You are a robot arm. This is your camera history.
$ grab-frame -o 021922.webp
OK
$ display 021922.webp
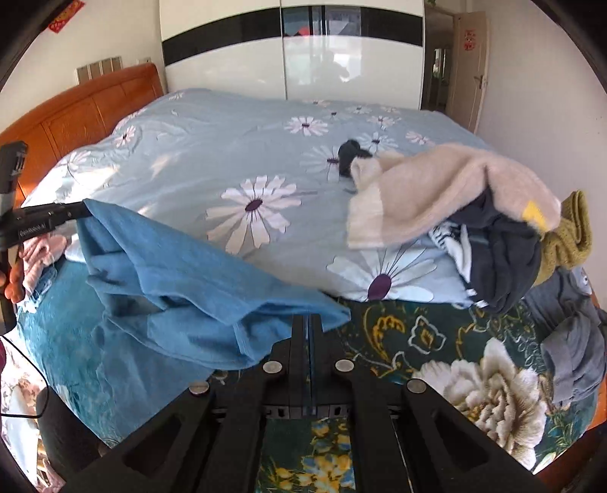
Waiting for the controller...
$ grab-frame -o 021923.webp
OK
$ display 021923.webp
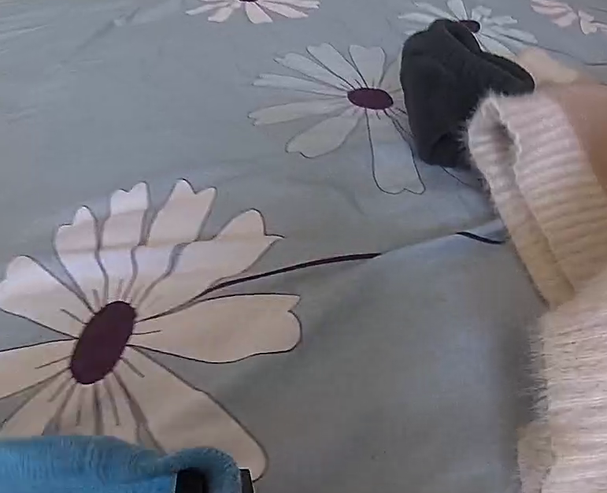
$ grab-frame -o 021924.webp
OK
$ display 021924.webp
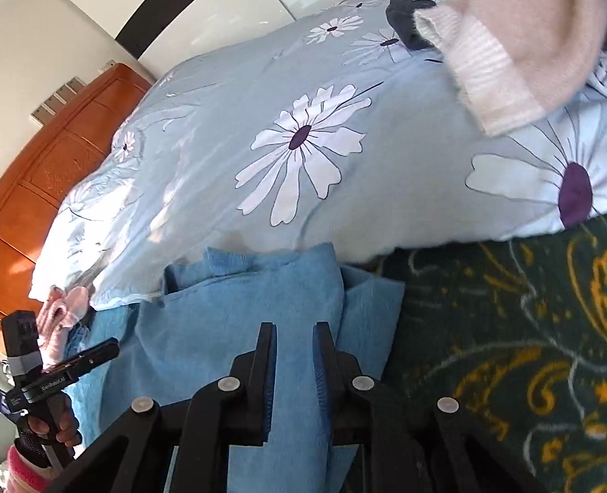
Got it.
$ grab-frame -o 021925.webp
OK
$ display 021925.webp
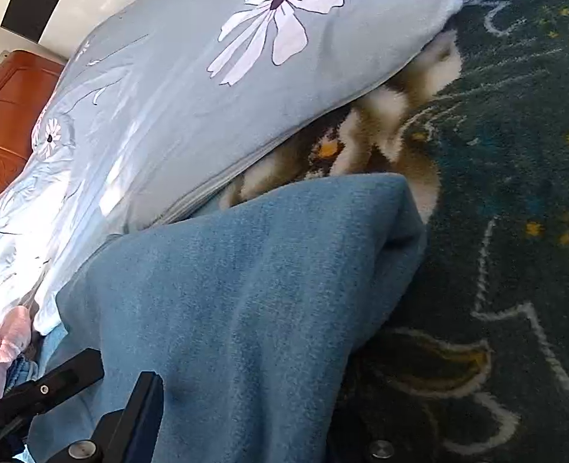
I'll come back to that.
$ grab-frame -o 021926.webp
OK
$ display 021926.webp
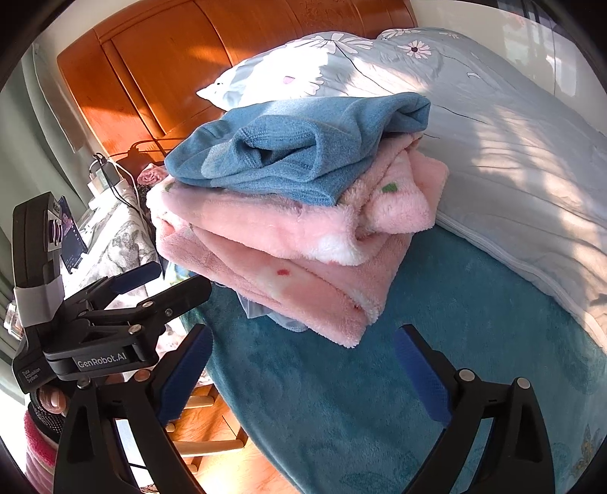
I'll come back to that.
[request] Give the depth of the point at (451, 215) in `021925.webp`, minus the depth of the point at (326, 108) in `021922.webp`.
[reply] -94 cm.
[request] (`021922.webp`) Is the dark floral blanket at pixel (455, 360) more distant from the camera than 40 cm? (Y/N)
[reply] N.
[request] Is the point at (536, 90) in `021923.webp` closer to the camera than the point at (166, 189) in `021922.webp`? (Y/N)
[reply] Y.
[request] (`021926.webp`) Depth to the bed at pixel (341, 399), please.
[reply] ~17 cm.
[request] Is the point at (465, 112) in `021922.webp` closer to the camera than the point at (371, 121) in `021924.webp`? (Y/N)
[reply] N.
